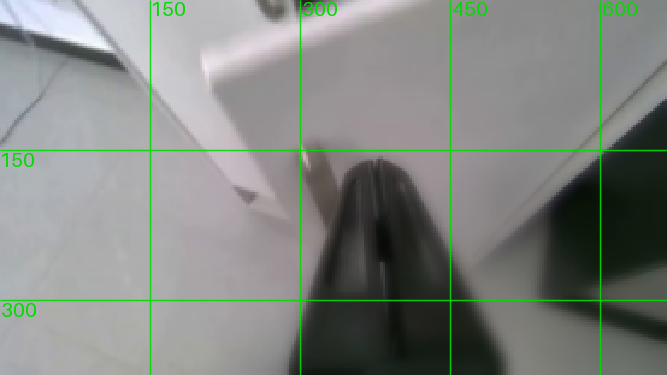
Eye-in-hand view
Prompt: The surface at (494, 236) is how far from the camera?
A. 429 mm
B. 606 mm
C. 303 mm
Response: B

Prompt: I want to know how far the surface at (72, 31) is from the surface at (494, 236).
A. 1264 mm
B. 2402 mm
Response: A

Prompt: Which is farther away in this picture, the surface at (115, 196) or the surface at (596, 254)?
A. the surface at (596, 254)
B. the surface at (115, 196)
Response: B

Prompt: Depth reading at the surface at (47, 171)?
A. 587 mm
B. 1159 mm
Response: B

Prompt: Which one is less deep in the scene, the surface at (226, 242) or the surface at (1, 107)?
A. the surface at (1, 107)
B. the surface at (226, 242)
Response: B

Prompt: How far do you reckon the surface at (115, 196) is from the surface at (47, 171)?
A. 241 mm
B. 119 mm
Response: A

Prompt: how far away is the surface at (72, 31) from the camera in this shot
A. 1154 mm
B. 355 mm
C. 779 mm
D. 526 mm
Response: A

